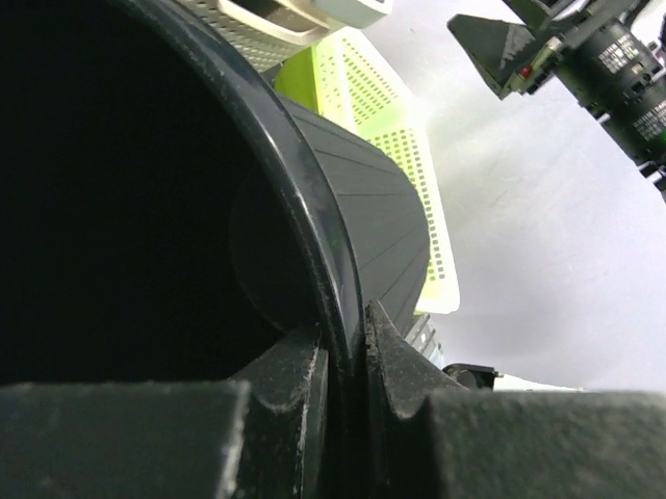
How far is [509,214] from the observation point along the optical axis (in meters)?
0.70

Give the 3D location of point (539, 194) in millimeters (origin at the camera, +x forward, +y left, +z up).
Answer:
(672, -316, 84)

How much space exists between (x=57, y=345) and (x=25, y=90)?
100mm

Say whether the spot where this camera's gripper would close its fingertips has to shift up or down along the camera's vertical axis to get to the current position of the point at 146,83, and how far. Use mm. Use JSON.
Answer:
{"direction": "up", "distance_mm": 78}

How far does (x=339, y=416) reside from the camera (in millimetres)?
99

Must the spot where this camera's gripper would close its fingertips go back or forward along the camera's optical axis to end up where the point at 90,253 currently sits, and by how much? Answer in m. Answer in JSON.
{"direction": "forward", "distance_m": 0.047}

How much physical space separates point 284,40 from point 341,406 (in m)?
0.33

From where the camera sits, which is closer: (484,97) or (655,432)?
(655,432)

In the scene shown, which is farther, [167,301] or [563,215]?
[563,215]

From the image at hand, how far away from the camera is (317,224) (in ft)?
0.33

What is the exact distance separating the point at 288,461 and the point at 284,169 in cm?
5.9

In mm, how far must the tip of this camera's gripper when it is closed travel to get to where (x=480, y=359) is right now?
689

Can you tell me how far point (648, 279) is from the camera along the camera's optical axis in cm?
63.2

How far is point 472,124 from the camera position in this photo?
0.69 metres

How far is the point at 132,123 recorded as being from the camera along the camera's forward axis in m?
0.17

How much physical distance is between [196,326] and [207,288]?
0.02 meters

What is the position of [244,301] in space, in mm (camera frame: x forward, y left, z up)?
(201, 39, -23)

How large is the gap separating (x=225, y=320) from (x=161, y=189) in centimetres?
6.2

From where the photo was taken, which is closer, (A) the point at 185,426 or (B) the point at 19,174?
(A) the point at 185,426

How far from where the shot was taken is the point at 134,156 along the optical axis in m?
0.18

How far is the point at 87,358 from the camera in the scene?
192mm

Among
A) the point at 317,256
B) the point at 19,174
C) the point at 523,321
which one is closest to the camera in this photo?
the point at 317,256

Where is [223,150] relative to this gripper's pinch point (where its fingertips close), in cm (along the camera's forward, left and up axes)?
(3.3, 4.9, 6.0)

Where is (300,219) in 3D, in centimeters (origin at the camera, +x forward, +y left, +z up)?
(9.8, 0.7, 0.6)

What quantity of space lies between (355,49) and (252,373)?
558 mm

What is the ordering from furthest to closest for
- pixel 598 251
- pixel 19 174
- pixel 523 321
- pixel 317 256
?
pixel 523 321
pixel 598 251
pixel 19 174
pixel 317 256

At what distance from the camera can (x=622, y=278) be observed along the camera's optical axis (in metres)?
0.65
